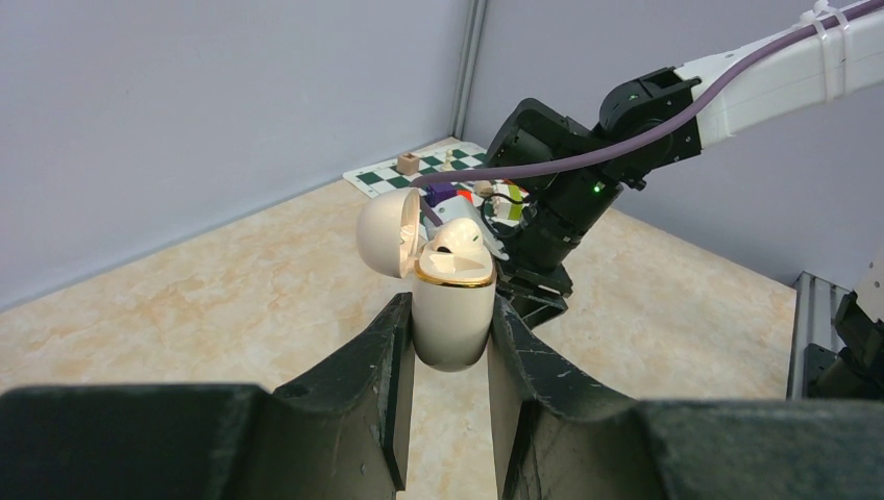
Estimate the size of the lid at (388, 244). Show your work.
Real size ~ 2.1 cm
Endpoints: (388, 192), (388, 275)
Apparent size = 275 - 192 = 83 px
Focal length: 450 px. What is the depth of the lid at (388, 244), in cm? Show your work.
Depth = focal length * real size / apparent size = 450 * 2.1 / 83 = 11.4 cm
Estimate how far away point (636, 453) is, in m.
0.032
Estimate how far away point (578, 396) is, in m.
0.071
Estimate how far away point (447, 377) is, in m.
0.481
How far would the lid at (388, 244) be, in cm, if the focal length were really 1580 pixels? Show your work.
Depth = focal length * real size / apparent size = 1580 * 2.1 / 83 = 40.0 cm
